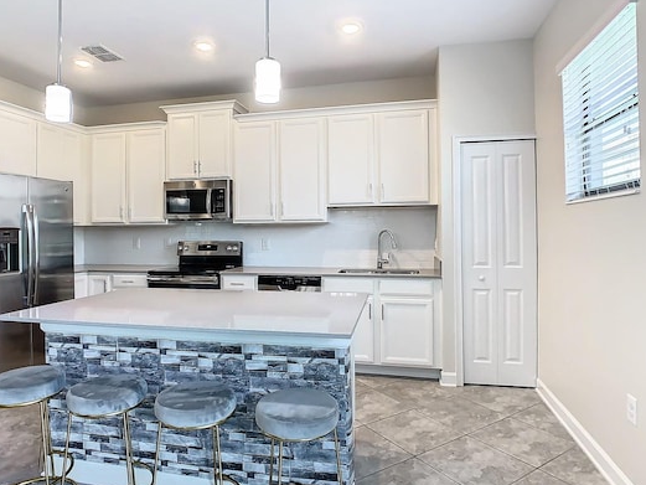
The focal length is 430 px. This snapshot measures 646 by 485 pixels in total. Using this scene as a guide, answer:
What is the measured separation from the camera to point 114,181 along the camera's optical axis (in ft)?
15.0

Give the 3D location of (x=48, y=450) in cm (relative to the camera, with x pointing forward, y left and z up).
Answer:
(216, 140, -106)

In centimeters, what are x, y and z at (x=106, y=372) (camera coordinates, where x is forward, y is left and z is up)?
(213, 110, -66)

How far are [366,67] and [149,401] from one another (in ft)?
10.8

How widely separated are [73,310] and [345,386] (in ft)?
4.39

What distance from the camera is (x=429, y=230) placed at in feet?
13.9

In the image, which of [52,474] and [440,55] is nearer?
[52,474]

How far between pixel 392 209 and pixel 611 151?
2.18 metres

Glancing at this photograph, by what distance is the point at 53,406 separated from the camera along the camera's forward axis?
2.16m

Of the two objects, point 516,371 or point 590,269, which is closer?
point 590,269

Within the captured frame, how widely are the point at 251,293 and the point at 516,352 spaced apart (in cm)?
227

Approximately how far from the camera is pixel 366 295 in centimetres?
244

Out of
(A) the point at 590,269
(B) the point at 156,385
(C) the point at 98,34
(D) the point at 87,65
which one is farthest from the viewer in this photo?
(D) the point at 87,65

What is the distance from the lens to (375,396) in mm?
3348

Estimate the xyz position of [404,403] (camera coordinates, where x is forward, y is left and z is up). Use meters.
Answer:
(3.21, -0.60, -1.18)

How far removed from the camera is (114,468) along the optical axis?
2.12 metres

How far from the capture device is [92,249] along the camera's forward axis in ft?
16.6

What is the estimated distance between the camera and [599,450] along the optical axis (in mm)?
2368

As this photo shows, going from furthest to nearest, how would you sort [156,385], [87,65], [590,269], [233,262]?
[233,262] > [87,65] > [590,269] > [156,385]

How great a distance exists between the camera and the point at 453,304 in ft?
11.7

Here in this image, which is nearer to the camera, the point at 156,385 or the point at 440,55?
the point at 156,385

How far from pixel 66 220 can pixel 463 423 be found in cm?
368

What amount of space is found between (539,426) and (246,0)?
133 inches
